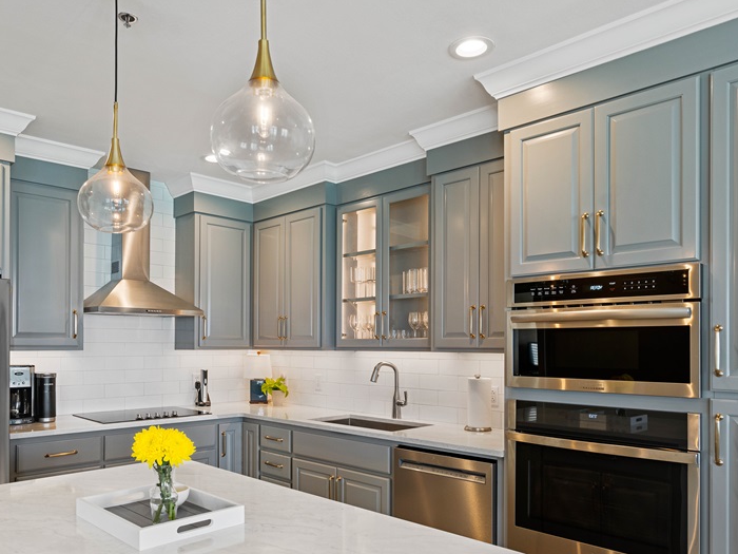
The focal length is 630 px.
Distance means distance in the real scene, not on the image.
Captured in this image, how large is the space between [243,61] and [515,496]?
2.20 metres

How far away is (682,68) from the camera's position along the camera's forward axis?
2385 millimetres

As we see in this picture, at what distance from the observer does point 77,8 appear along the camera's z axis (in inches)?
88.7

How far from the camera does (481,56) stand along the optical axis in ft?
8.86

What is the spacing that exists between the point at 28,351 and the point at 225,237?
1525 mm

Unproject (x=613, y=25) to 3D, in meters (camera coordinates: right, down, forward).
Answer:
(0.90, -0.92, 2.48)

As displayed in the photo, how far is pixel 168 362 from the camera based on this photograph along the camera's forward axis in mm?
4549

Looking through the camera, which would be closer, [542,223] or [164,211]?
[542,223]

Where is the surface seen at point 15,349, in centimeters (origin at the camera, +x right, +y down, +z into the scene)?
(-209, 43, 357)

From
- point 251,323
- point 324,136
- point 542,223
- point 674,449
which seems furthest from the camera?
point 251,323

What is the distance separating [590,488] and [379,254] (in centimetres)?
195

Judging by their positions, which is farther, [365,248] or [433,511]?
[365,248]

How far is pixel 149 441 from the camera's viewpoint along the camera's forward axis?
5.36 feet

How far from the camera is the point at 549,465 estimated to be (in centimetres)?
261

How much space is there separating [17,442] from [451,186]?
2721mm

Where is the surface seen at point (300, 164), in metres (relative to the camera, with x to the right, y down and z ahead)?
(-0.17, -0.28, 1.58)

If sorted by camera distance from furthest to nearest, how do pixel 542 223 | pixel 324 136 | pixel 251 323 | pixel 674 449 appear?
pixel 251 323 → pixel 324 136 → pixel 542 223 → pixel 674 449

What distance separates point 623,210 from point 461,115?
1.17m

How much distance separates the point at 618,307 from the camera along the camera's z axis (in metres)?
2.43

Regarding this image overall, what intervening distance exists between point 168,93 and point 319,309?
1696 mm

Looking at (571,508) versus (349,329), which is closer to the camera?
(571,508)

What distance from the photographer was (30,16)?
2.29 m

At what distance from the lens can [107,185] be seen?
6.63ft
